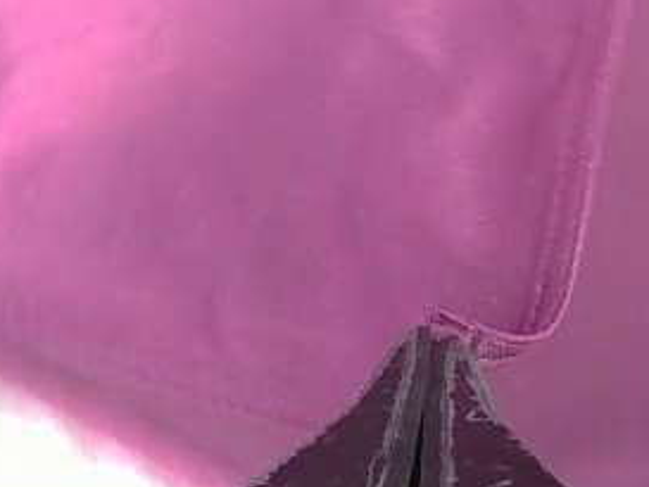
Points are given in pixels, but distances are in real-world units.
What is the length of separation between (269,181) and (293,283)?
2.7 centimetres

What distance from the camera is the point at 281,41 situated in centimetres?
22.8

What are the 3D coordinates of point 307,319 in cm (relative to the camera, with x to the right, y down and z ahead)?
(-0.4, 2.0, 24.4)

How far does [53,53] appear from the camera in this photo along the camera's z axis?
0.225 metres

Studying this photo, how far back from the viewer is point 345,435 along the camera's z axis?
10.2cm

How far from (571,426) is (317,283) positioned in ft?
0.286

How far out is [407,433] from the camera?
10.2 centimetres

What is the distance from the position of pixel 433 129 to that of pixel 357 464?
15.3 cm

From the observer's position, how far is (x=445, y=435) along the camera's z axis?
0.329 ft

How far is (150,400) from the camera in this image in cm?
24.4

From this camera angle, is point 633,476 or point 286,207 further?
point 633,476

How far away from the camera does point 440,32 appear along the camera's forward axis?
0.756 ft

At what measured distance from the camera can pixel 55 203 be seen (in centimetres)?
23.1

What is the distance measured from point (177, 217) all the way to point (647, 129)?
0.125m

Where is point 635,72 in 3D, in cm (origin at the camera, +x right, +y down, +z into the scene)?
(8.2, -4.6, 23.8)

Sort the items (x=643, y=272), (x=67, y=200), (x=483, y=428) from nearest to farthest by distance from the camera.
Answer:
1. (x=483, y=428)
2. (x=67, y=200)
3. (x=643, y=272)

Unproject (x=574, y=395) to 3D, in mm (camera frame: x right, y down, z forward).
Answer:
(72, 44, 261)

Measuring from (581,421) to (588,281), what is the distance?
1.69 inches

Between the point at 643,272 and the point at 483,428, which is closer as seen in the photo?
the point at 483,428

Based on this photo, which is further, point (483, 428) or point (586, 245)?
point (586, 245)

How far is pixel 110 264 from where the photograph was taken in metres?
0.235

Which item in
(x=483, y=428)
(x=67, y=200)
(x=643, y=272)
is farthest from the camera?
(x=643, y=272)

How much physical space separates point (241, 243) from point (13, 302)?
0.055 metres
